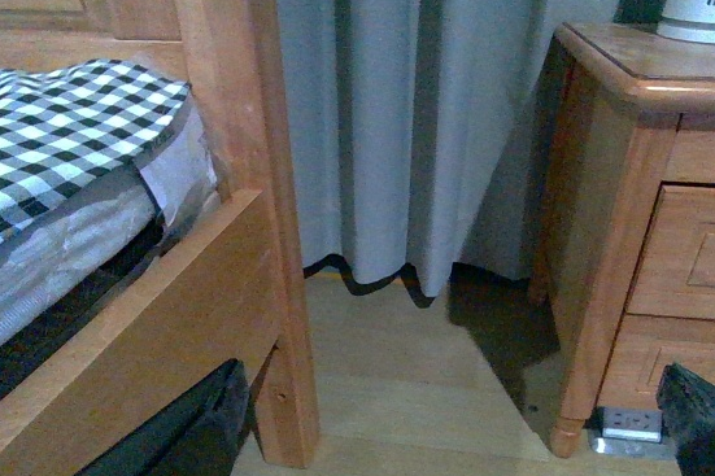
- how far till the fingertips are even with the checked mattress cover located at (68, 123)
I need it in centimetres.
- approximately 24.5 centimetres
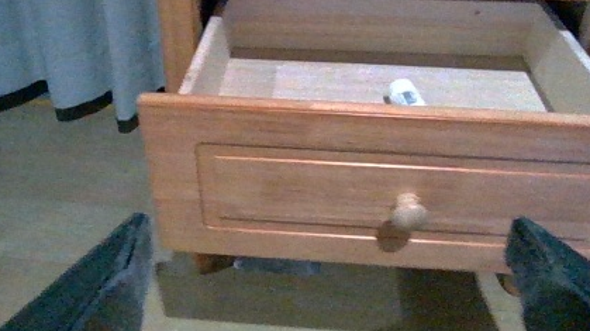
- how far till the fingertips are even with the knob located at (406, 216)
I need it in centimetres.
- approximately 23.5 centimetres
